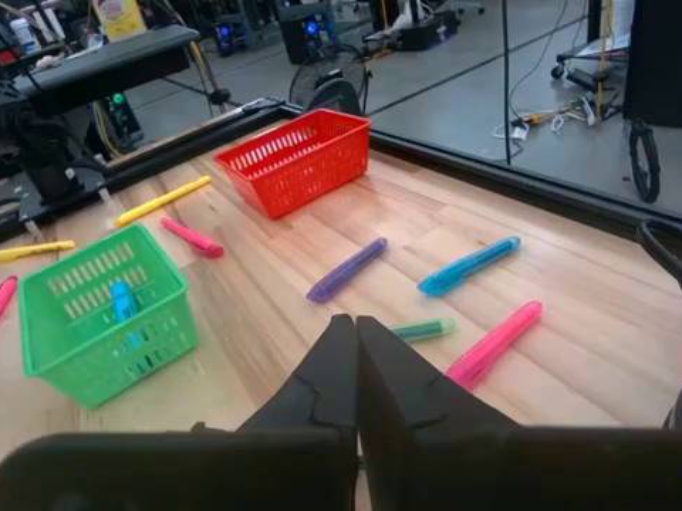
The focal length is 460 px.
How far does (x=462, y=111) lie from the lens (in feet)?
9.951

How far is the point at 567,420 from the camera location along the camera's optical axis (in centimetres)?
23.6

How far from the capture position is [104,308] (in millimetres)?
411

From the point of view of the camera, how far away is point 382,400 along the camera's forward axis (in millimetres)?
73

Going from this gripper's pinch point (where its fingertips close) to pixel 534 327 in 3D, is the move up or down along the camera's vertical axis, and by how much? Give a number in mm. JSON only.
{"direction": "down", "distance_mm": 25}

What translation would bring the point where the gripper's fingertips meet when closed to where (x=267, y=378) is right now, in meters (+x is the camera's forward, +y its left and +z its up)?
(0.191, 0.052, -0.062)

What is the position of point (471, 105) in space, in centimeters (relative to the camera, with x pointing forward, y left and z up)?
(309.4, -85.1, 99.0)

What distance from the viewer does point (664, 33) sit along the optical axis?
79.67 inches

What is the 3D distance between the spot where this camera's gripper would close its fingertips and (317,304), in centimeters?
24.5

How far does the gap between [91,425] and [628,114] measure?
2.671 m

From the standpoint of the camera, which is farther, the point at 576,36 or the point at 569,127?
the point at 576,36

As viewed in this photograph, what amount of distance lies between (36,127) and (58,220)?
5.15 inches

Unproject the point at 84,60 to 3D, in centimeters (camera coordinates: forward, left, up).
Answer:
(93.5, 54.6, 41.6)

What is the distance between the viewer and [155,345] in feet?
1.037

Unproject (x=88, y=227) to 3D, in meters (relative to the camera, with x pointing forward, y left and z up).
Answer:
(0.584, 0.335, 0.037)

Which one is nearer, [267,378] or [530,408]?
[530,408]

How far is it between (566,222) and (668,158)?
80.33 inches

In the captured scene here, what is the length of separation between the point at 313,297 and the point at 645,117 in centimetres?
248.6

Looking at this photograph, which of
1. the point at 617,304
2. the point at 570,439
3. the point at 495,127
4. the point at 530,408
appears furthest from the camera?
the point at 495,127

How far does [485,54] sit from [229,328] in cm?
422.9

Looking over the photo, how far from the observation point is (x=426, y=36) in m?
4.678

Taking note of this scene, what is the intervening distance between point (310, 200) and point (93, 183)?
38.7cm

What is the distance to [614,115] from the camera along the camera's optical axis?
2451 mm

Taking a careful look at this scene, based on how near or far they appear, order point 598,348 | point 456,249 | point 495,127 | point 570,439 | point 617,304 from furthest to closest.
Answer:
point 495,127 > point 456,249 > point 617,304 > point 598,348 > point 570,439

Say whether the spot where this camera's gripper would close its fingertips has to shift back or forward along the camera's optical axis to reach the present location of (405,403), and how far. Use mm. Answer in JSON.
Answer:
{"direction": "back", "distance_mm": 44}

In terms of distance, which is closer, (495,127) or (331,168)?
(331,168)

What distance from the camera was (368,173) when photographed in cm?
52.2
